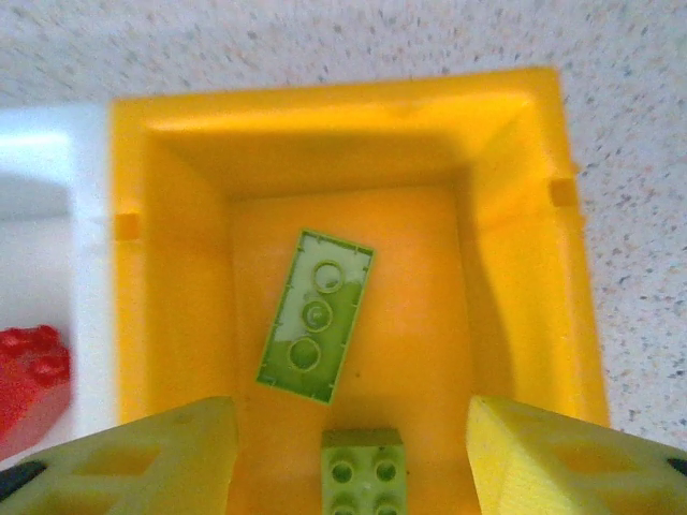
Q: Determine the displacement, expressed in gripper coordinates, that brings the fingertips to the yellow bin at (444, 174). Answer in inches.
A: 1.5 in right, 1.2 in up, 3.8 in forward
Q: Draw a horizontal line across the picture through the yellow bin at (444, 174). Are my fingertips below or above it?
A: Below
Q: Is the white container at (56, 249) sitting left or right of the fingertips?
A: Left
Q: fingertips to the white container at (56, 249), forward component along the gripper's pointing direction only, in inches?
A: 3.8 in
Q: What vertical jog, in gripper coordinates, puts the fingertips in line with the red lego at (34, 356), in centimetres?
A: 2.8 cm down
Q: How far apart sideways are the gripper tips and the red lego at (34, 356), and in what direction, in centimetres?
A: 11.7 cm left
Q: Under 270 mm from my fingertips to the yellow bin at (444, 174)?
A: Yes
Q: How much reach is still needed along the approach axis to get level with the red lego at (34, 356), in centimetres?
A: 5.4 cm
